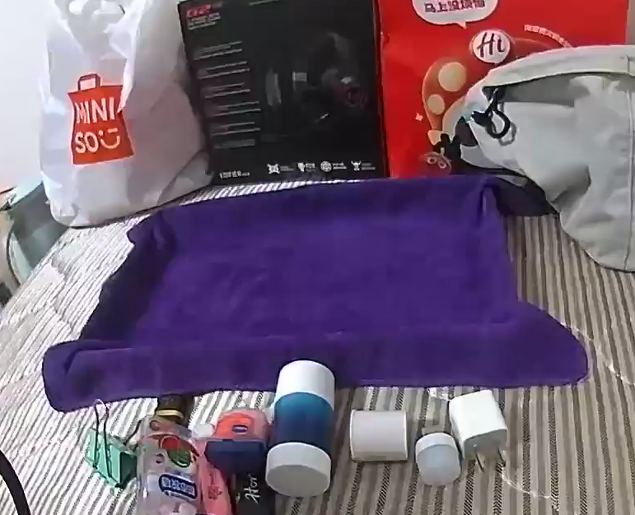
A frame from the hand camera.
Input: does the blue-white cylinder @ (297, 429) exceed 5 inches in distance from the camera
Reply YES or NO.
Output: YES
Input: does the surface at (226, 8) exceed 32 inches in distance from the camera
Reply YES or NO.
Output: NO
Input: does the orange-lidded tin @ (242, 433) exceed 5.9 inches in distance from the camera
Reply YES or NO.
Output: YES
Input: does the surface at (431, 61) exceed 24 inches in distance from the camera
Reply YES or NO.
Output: NO
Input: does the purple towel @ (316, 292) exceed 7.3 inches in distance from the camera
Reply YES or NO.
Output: YES
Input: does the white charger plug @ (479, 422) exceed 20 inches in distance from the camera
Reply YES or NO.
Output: NO
